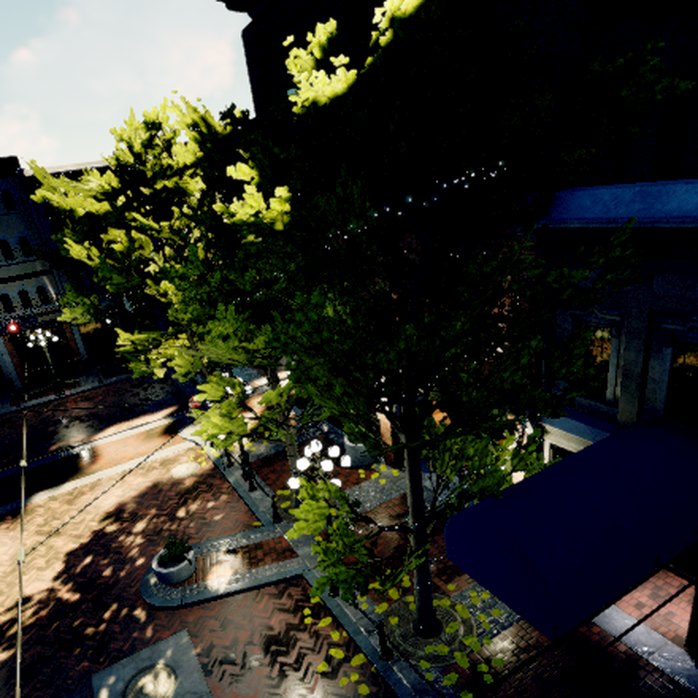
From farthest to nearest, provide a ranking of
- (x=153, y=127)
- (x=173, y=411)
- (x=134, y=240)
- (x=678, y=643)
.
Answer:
(x=173, y=411) > (x=134, y=240) > (x=153, y=127) > (x=678, y=643)

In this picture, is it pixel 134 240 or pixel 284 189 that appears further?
pixel 134 240

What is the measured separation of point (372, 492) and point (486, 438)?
7225 mm

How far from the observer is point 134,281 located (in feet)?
50.5

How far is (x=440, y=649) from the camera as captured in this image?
9.31 metres

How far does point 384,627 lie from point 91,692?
20.0 feet

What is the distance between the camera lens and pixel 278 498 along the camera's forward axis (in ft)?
48.6

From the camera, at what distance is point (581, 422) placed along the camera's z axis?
9642mm

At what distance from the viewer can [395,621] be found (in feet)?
33.0

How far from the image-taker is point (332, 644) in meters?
9.80

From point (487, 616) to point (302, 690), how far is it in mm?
3983

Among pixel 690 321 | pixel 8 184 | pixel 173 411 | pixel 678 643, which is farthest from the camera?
pixel 8 184

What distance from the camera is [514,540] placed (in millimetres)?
6197

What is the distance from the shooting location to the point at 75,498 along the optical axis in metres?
16.4

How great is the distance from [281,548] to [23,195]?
86.5 ft

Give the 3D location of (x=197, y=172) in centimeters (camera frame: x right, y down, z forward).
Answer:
(-478, -539, 1623)

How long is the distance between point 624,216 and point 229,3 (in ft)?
45.7

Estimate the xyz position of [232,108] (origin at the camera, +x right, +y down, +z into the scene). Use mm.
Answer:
(-2700, -5363, 12064)

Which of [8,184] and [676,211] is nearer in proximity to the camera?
[676,211]

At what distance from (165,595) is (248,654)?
288 cm

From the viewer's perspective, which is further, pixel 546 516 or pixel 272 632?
pixel 272 632

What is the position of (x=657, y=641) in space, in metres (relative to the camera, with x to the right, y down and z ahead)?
(5.60, 5.38, 9.12)

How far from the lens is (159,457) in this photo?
1857 cm
